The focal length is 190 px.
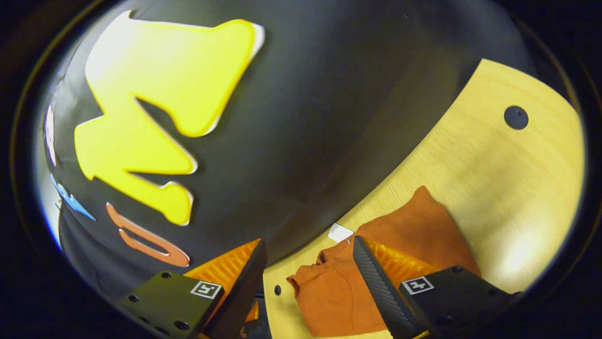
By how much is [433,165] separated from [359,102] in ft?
0.686

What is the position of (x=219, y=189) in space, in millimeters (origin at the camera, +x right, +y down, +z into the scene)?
(-146, 41, 308)

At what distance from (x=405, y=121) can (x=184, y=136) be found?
0.395m

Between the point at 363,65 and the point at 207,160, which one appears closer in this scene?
the point at 363,65

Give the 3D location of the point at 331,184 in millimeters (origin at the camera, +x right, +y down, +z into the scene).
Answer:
(63, 35, 377)

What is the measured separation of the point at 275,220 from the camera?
0.415 metres

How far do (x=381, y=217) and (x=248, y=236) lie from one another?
13.07 inches

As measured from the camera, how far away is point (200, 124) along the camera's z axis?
0.232m

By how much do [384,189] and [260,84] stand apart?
1.158ft

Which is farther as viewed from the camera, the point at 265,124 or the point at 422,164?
the point at 422,164

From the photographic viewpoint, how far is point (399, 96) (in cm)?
27.0

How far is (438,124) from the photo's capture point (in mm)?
311

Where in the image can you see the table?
(502, 183)

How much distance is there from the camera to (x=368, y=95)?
25.8 centimetres

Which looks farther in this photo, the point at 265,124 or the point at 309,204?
the point at 309,204

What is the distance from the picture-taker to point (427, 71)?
0.788ft

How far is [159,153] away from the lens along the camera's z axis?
245 millimetres

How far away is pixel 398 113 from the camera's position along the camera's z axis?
29.7 centimetres
